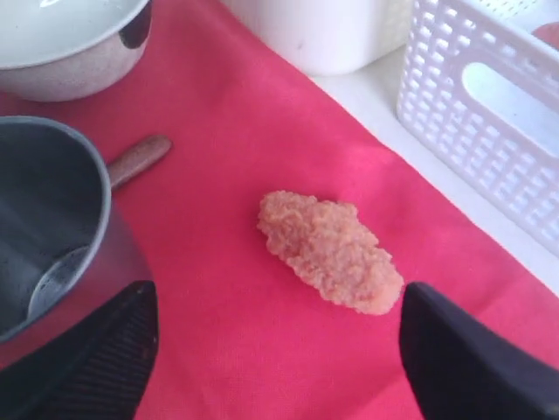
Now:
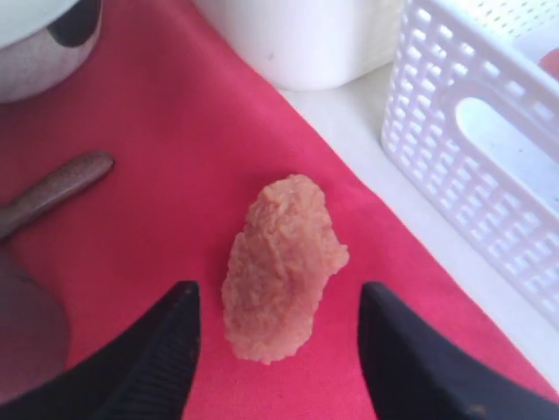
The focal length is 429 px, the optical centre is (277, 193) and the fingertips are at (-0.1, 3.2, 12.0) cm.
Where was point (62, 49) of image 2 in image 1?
[126, 50]
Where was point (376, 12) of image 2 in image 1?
[387, 5]
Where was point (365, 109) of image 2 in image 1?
[381, 88]
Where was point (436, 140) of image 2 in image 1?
[446, 103]
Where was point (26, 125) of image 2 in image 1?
[94, 116]
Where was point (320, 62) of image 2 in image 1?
[343, 48]
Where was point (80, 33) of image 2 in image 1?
[139, 37]
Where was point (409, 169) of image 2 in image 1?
[423, 134]
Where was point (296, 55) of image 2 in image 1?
[322, 43]
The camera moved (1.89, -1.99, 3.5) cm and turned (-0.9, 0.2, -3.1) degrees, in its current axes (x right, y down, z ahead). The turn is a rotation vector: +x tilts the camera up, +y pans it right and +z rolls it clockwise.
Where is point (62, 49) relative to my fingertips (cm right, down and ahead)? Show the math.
Match in image 1: (126, 50)
Lens distortion: small
Corrected for the turn = (126, 50) rotated by (0.9, -0.2, 3.1) degrees = (132, 34)
Shift in x = 132 - 62 = 70 px
Pixels from centre = 132 - 277 = -145 px
Depth = (focal length × move right - pixels from centre × move ahead) / shift = (429 × 1.89 - (-145) × 3.5) / 70 = (810.81 - (-507.5)) / 70 = 1318.31 / 70 = 18.8 cm
Right of the camera ≈ -9.3 cm
Down from the camera ≈ -6.2 cm
Offset = (right, down, depth) - fingertips = (-9.3, -6.2, 18.8) - (-0.1, 3.2, 12.0) = (-9.2, -9.4, 6.8) cm
Between the fingers? no
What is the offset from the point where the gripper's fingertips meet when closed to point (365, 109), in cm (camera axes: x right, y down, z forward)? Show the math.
Match in image 1: (381, 88)
Lens distortion: small
Corrected for the turn = (381, 88) rotated by (0.9, -0.2, 3.1) degrees = (386, 87)
Shift in y = 87 - 109 = -22 px
Pixels from centre = 87 - 193 = -106 px
Depth = (focal length × move down - pixels from centre × move ahead) / shift = (429 × (-1.99) - (-106) × 3.5) / (-22) = (-853.71 - (-371)) / (-22) = -482.71 / (-22) = 21.9 cm
Right of the camera = (x - centre x) × depth / focal length = (365 - 277) × 21.9 / 429 = 4.5 cm
Down from the camera = (y - centre y) × depth / focal length = (109 - 193) × 21.9 / 429 = -4.3 cm
Offset = (right, down, depth) - fingertips = (4.5, -4.3, 21.9) - (-0.1, 3.2, 12.0) = (4.6, -7.5, 9.9) cm
Between the fingers? no
